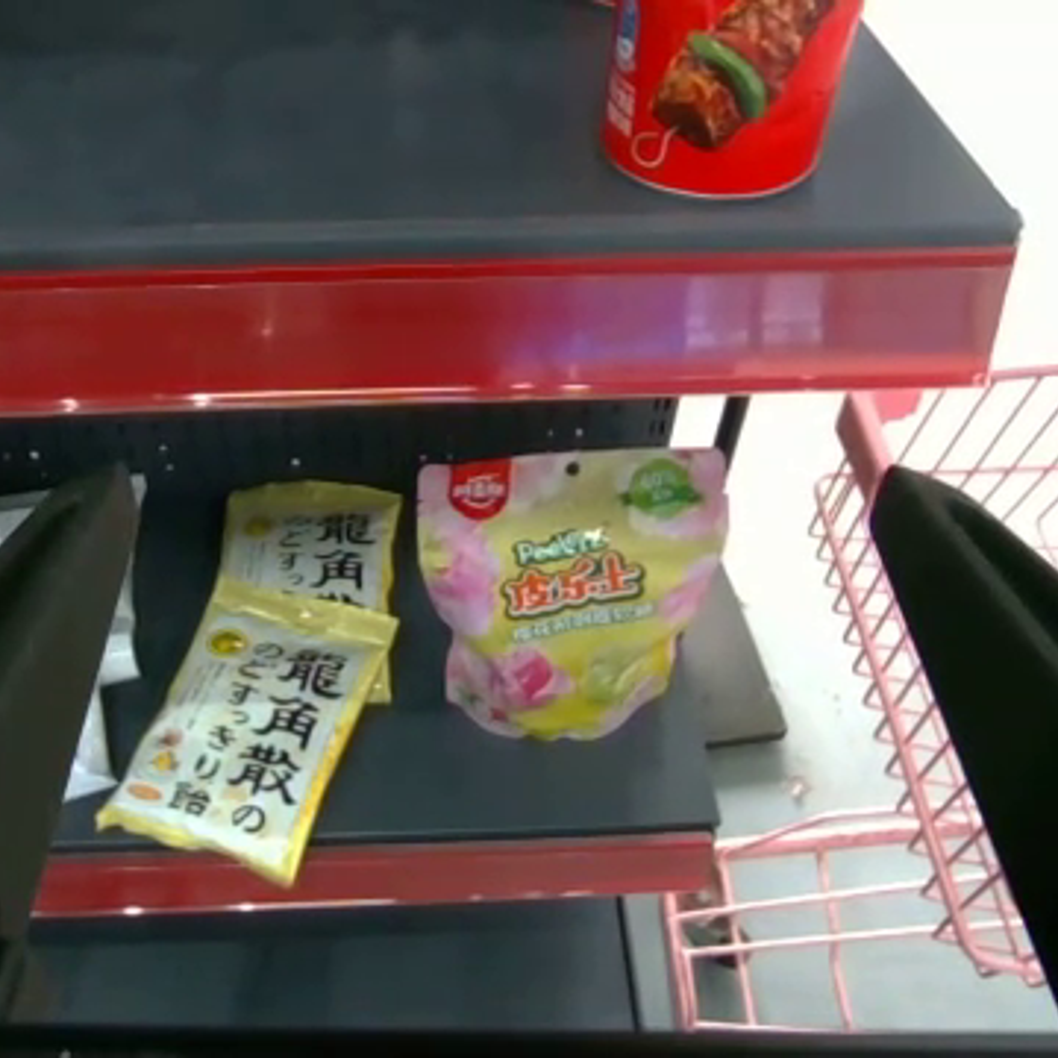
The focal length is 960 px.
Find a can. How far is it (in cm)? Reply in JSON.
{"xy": [727, 63], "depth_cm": 25.4}
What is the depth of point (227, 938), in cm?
93.0
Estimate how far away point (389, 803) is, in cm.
62.3
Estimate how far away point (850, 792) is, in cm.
118.5
